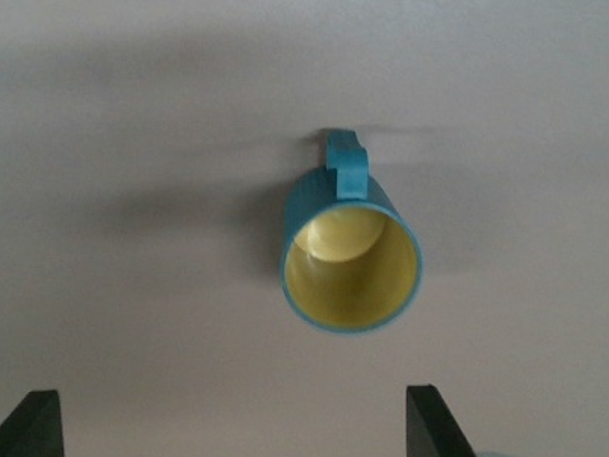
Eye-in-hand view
- The cup located at (351, 256), left or right of the fingertips, and how much, in millimeters? Just the number. Count left as positive.
= -68
- How far is it, along the gripper's heading, from the fingertips to the cup located at (351, 256), in millimeters? Just the number.
= 261
